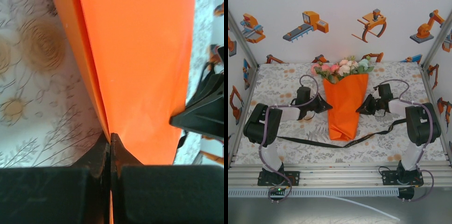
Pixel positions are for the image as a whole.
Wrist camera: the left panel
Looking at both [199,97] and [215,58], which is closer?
[199,97]

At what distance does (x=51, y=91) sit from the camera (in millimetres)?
152

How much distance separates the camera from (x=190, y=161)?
614 mm

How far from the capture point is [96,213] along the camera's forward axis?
0.181 ft

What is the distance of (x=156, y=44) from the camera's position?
0.711 feet

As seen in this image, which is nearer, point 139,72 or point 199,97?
point 139,72

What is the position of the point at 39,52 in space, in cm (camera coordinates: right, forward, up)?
(-5.6, 13.8, 4.5)

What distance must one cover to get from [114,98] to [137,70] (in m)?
0.046

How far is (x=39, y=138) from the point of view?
0.489 ft

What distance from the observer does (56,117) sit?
16.0cm

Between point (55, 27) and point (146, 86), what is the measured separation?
0.389ft

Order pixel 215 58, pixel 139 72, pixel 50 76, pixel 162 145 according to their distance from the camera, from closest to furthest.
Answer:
pixel 50 76 → pixel 139 72 → pixel 162 145 → pixel 215 58

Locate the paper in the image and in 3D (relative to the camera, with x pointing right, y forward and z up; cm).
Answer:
[143, 70], at (3.6, 20.9, 4.7)

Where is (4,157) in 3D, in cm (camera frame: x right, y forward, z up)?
(-7.7, 12.9, -3.2)

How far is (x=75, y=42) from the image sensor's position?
0.142 metres

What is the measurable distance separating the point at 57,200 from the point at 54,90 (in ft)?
0.441

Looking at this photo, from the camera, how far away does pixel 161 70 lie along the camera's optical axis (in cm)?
23.1

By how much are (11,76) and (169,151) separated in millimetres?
235
